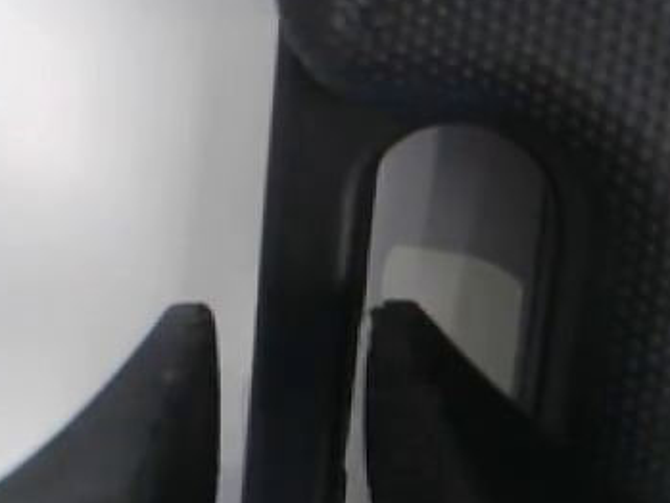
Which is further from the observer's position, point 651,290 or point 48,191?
point 48,191

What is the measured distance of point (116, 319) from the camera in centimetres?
17.7

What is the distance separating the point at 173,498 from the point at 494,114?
5.1 cm

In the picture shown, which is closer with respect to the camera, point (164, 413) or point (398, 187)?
point (164, 413)

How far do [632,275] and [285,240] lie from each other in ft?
0.141

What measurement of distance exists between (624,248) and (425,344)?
0.077 ft

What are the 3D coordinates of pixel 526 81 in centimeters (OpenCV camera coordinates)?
(2.0, -1.8, 9.9)

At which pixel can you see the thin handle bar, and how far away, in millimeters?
[304,185], 121 millimeters

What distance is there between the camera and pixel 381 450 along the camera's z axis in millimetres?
112

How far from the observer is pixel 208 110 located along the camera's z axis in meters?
0.164

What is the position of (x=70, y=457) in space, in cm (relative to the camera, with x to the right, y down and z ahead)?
(-2.2, 1.7, 8.1)

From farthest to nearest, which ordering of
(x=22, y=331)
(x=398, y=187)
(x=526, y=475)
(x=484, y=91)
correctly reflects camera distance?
(x=22, y=331) > (x=398, y=187) > (x=484, y=91) > (x=526, y=475)

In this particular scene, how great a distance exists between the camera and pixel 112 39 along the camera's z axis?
0.163m

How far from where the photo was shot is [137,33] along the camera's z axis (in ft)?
0.532

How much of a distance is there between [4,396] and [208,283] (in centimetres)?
4.8

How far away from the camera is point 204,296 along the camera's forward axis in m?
0.173

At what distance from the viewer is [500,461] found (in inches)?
3.24

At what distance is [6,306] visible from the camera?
7.07 inches
